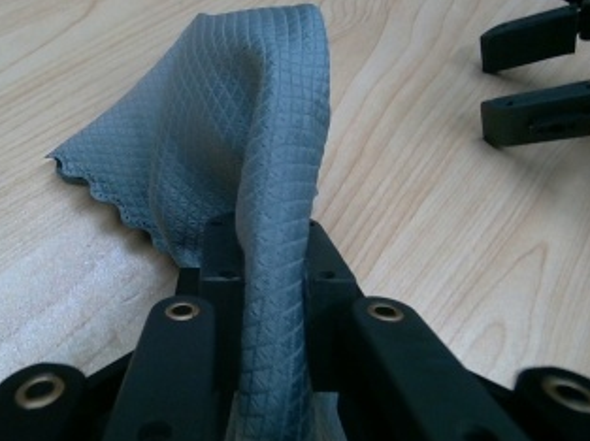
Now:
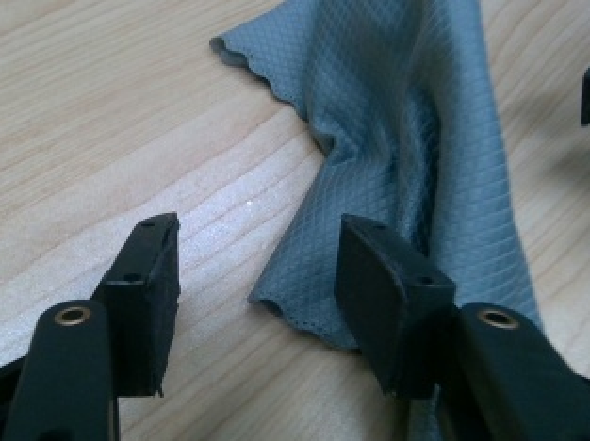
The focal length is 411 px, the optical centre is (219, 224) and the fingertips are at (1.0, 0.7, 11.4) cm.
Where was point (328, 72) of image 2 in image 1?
[179, 188]
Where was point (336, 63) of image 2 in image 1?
[187, 176]
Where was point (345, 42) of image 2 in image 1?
[191, 148]
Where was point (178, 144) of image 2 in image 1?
out of view
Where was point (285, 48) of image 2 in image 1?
[129, 162]
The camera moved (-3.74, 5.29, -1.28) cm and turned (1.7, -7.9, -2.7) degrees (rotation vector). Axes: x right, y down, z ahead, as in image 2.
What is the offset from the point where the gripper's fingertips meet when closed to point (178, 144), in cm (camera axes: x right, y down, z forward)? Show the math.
In image 1: out of view, so can't triangulate
Estimated depth ≈ 14.5 cm
Right of the camera = (x - centre x) · depth / focal length = (178 - 219) · 14.5 / 411 = -1.4 cm
Down from the camera = (y - centre y) · depth / focal length = (144 - 224) · 14.5 / 411 = -2.8 cm
From the fingertips = (right, down, depth) - fingertips = (-1.4, -2.8, 14.5) - (1.0, 0.7, 11.4) = (-2.4, -3.5, 3.1) cm
Would the fingertips close on that exact spot? no
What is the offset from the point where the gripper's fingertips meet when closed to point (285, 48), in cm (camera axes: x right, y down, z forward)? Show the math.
In image 1: (129, 162)
Lens distortion: small
Corrected for the turn = (129, 162) rotated by (-1.7, 7.9, 2.7) degrees = (190, 173)
Parallax in y = 173 - 48 = 125 px
Pixels from centre = 173 - 224 = -51 px
Depth = (focal length · move down - pixels from centre · move ahead) / parallax = (411 · 5.29 - (-51) · (-1.28)) / 125 = (2174.19 - 65.28) / 125 = 2108.91 / 125 = 16.9 cm
Right of the camera = (x - centre x) · depth / focal length = (285 - 219) · 16.9 / 411 = 2.7 cm
Down from the camera = (y - centre y) · depth / focal length = (48 - 224) · 16.9 / 411 = -7.2 cm
From the fingertips = (right, down, depth) - fingertips = (2.7, -7.2, 16.9) - (1.0, 0.7, 11.4) = (1.7, -7.9, 5.5) cm
Would the fingertips close on that exact spot? no
